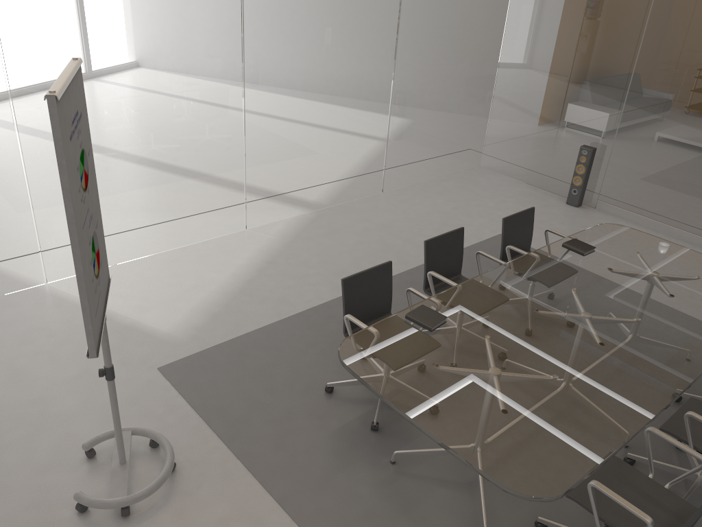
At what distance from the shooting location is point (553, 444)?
2.65 m

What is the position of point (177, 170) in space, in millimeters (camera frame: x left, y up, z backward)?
(1504, 804, -5262)

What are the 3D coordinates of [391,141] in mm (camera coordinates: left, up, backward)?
(-456, 1391, -6909)

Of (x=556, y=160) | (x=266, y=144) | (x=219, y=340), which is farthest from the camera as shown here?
(x=556, y=160)

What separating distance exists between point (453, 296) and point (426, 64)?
3924mm

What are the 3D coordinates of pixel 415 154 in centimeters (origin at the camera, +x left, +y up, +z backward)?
(-77, 131, -728)

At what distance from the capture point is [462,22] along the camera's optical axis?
22.7ft

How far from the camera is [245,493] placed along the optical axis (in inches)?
126

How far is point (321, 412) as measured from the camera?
3775 millimetres

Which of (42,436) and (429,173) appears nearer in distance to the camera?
(42,436)

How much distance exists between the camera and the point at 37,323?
4406 mm

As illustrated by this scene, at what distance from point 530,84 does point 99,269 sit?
6.12 m

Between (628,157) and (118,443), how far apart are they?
19.5 feet

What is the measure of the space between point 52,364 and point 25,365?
17 centimetres

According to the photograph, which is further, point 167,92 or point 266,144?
point 266,144

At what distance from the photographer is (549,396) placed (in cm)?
294

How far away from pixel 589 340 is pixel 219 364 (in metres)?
2.35

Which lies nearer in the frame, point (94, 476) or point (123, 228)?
point (94, 476)

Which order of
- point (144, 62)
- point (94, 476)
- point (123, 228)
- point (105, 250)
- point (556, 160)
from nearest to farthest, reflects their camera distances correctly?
point (105, 250) → point (94, 476) → point (144, 62) → point (123, 228) → point (556, 160)

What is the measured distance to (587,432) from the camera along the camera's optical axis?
2.73 metres

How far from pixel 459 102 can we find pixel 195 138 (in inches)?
141

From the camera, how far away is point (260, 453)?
136 inches

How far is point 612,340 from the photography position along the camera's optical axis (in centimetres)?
341
